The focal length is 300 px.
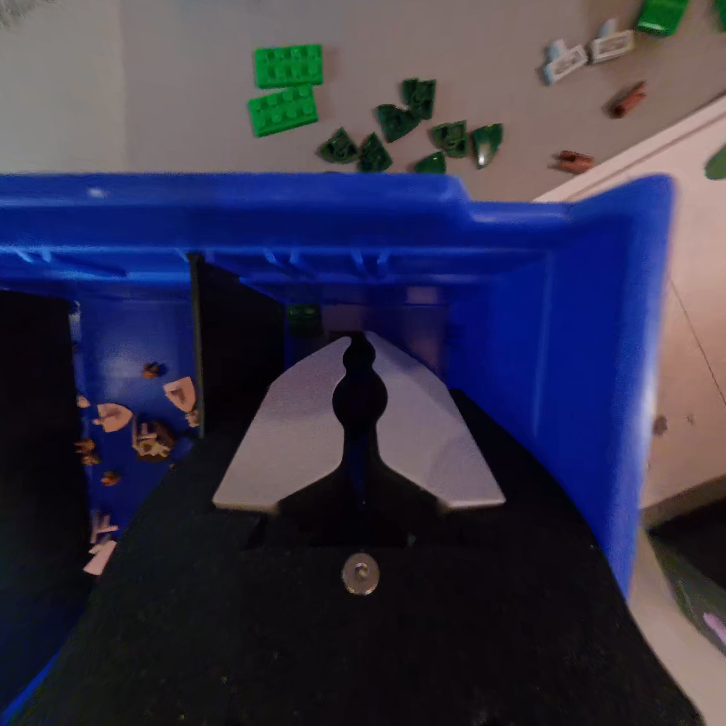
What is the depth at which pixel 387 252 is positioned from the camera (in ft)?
0.263

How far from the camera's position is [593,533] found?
6.1 cm

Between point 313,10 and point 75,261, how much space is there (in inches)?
6.46

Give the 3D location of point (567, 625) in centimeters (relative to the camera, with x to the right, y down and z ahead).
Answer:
(3.0, 3.8, 4.4)

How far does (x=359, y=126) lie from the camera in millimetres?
154

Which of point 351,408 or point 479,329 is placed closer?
point 479,329

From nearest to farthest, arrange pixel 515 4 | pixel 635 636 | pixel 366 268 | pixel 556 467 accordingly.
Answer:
1. pixel 635 636
2. pixel 556 467
3. pixel 366 268
4. pixel 515 4

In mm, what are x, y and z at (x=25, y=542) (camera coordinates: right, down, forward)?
(-160, 85, 144)

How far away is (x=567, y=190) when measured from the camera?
0.499ft

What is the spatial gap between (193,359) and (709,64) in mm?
291

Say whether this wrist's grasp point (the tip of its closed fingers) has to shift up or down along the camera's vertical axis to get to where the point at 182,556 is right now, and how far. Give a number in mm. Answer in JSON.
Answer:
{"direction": "down", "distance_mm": 45}

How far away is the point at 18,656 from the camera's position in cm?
14.0

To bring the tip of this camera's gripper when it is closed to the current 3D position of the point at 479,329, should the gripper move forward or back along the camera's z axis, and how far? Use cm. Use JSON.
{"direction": "back", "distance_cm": 2.6}

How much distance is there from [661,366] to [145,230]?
22.6cm

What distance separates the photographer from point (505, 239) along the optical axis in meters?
0.069

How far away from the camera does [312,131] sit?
0.508 feet

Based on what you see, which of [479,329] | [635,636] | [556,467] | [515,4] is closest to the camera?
[635,636]

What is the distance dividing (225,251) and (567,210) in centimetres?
8.1

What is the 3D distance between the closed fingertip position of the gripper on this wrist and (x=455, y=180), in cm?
9.4

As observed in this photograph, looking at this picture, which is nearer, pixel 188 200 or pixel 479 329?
pixel 188 200

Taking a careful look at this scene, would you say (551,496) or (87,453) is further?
(87,453)

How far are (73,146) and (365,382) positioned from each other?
0.647 feet

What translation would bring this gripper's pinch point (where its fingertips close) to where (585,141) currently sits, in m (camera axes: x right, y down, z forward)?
(0.111, -0.099, 0.006)

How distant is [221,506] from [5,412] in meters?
0.146

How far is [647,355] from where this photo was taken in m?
0.052

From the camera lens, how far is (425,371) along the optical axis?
103mm

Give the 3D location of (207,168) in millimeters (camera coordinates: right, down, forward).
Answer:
(-81, -102, 159)
